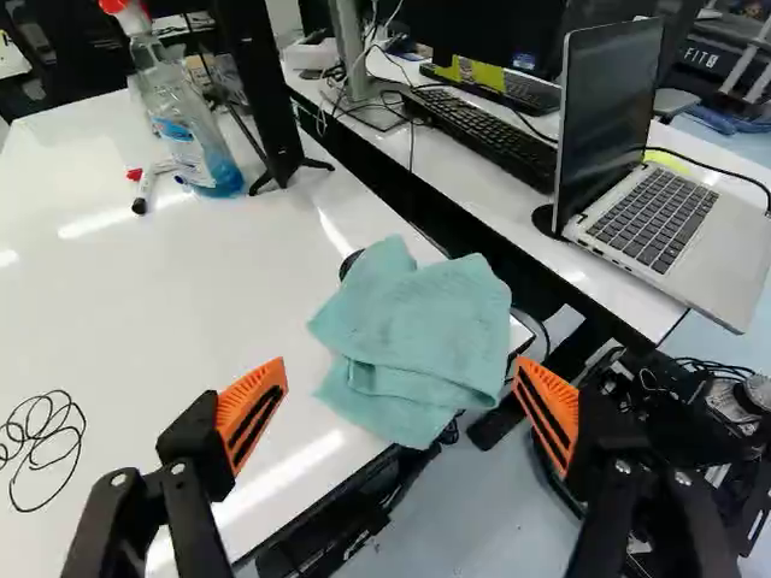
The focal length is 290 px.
Q: Keeping the monitor where it is, which way must the green towel at (418, 336) be moved to reach it, right or left?
A: Right.
Q: Would the green towel at (418, 336) be too wide for fingers opened to 0.47 metres? Return a boolean.
A: False
Q: From the monitor, is the green towel at (418, 336) down or up in the frame?
A: Down.
